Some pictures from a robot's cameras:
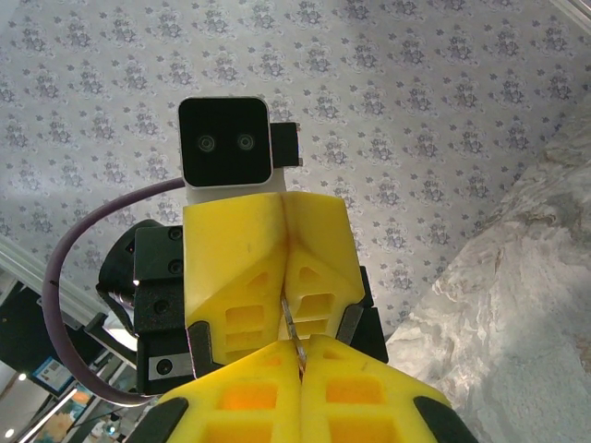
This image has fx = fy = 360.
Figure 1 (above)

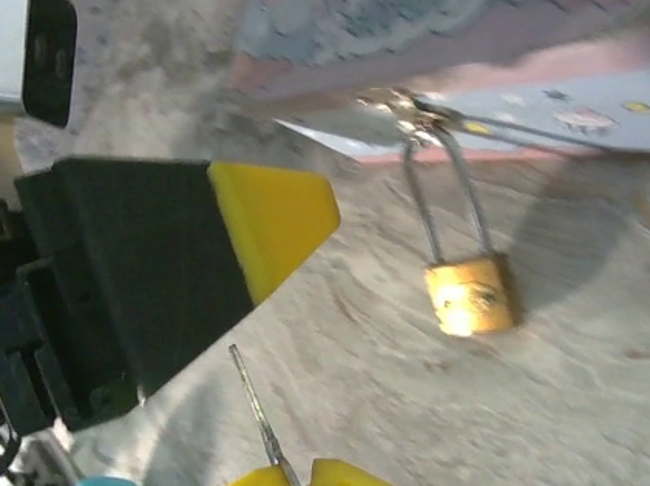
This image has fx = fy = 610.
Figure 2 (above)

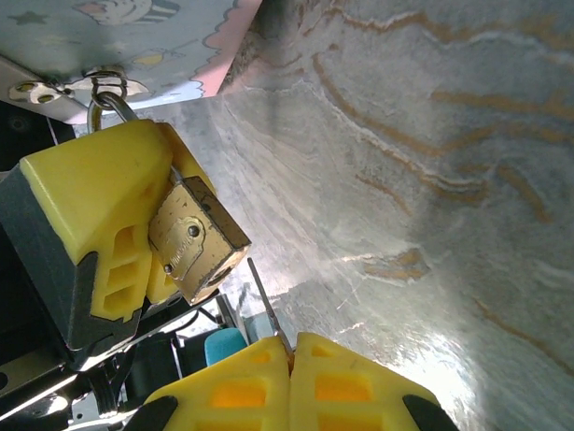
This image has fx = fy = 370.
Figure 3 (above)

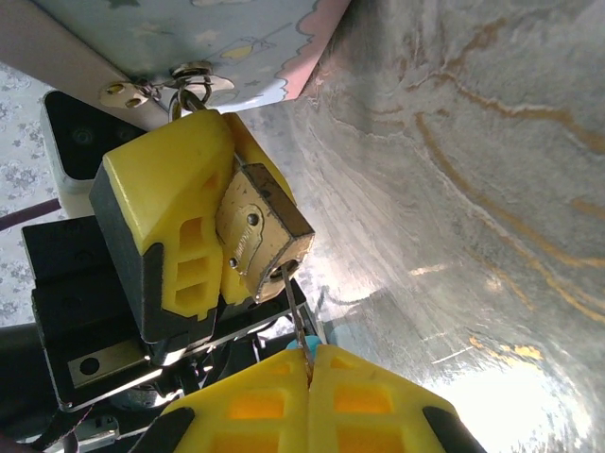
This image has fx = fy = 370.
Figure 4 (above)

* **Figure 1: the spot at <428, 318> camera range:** 609 mm
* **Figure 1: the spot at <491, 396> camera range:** 398 mm
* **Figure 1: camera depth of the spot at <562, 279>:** 416 mm
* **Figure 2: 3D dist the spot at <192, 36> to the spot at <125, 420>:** 307 mm
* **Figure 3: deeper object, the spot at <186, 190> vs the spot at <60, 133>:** the spot at <60, 133>
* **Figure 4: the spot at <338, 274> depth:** 214 mm
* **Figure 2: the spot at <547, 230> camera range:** 211 mm
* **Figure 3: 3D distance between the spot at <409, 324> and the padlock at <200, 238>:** 50 mm
